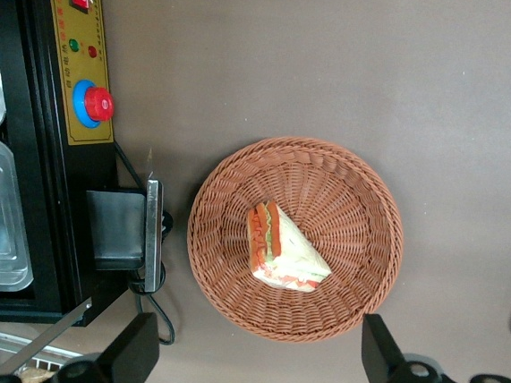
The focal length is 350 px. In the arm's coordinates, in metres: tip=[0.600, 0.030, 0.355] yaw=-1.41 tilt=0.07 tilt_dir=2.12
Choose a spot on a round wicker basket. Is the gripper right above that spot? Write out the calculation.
Round wicker basket: pixel (358, 202)
Going straight down, the gripper lands at: (294, 197)
Gap right in the picture ≈ 0.092 m
Gap up in the picture ≈ -0.008 m
Picture right, in the arm's axes = (cos(yaw), sin(yaw)) = (cos(-1.41), sin(-1.41)) = (0.160, -0.987)
Picture up, in the arm's axes = (-sin(yaw), cos(yaw)) = (0.987, 0.160)
Move = gap right × picture right + gap up × picture up = 0.092 × (0.160, -0.987) + (-0.008) × (0.987, 0.160) = (0.007, -0.092) m
New position = tip + move = (0.600, 0.030) + (0.007, -0.092) = (0.607, -0.062) m
Length of the move = √(0.007² + (-0.092)²) = 0.092 m
Lined up (within 0.02 m)? 0.092 ≥ 0.02, so no
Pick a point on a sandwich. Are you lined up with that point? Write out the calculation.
Sandwich: pixel (282, 251)
Going straight down, the gripper lands at: (294, 197)
Gap right in the picture ≈ -0.009 m
Gap up in the picture ≈ -0.044 m
Picture right, in the arm's axes = (cos(yaw), sin(yaw)) = (cos(-1.41), sin(-1.41)) = (0.160, -0.987)
Picture up, in the arm's axes = (-sin(yaw), cos(yaw)) = (0.987, 0.160)
Move = gap right × picture right + gap up × picture up = -0.009 × (0.160, -0.987) + (-0.044) × (0.987, 0.160) = (-0.045, 0.002) m
New position = tip + move = (0.600, 0.030) + (-0.045, 0.002) = (0.555, 0.032) m
Length of the move = √((-0.045)² + 0.002²) = 0.045 m
Lined up (within 0.02 m)? 0.045 ≥ 0.02, so no
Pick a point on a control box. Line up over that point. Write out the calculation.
Control box: pixel (81, 67)
Going straight down, the gripper lands at: (294, 197)
Gap right in the picture ≈ -0.254 m
Gap up in the picture ≈ 0.172 m
Picture right, in the arm's axes = (cos(yaw), sin(yaw)) = (cos(-1.41), sin(-1.41)) = (0.160, -0.987)
Picture up, in the arm's axes = (-sin(yaw), cos(yaw)) = (0.987, 0.160)
Move = gap right × picture right + gap up × picture up = -0.254 × (0.160, -0.987) + 0.172 × (0.987, 0.160) = (0.129, 0.278) m
New position = tip + move = (0.600, 0.030) + (0.129, 0.278) = (0.729, 0.308) m
Length of the move = √(0.129² + 0.278²) = 0.306 m
Lined up before the move (within 0.02 m)? 0.306 ≥ 0.02, so no
